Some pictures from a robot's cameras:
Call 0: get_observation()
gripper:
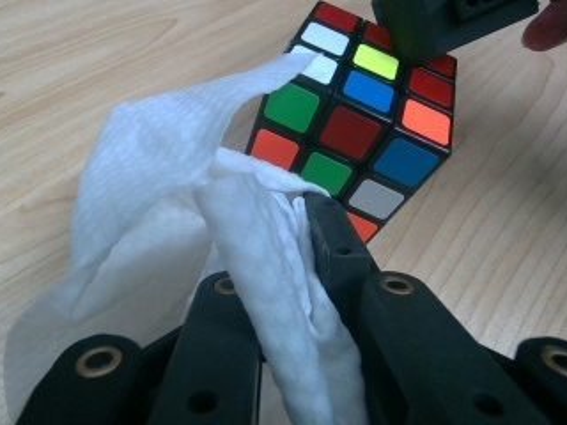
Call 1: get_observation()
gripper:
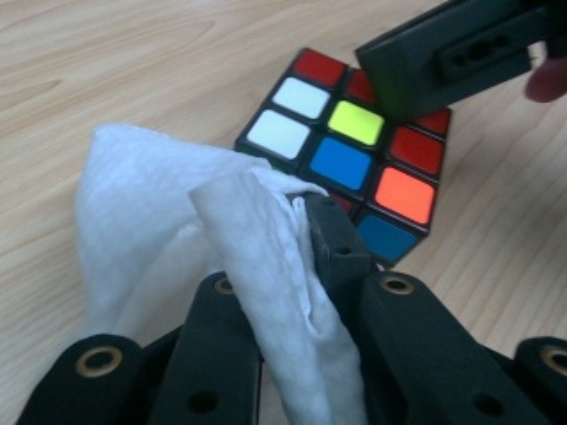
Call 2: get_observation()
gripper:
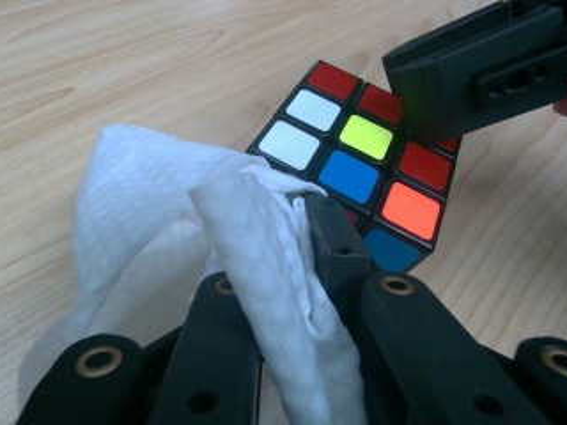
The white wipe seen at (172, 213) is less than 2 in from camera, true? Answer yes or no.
no

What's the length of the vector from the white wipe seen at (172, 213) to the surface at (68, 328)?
1.7 in

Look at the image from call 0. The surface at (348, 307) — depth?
3.1 in

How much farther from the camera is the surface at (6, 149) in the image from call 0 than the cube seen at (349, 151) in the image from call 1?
1.2 in

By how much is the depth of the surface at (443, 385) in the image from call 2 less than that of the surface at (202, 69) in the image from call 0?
5.5 in

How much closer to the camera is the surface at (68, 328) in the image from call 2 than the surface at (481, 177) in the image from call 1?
4.2 in

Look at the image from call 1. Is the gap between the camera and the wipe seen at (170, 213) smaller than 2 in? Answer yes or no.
no

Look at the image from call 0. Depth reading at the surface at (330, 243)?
3.1 in

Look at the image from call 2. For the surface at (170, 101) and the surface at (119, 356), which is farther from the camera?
the surface at (170, 101)

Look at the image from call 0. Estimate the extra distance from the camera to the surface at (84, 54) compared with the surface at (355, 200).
2.5 in

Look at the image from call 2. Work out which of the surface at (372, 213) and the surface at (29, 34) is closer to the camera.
the surface at (372, 213)

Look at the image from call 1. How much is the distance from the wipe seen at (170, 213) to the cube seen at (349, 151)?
2.1 in

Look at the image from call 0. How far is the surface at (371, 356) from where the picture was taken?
2.6 in

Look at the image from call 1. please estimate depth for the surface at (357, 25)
10.3 in

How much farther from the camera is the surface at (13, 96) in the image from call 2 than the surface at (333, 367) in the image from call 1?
3.7 in

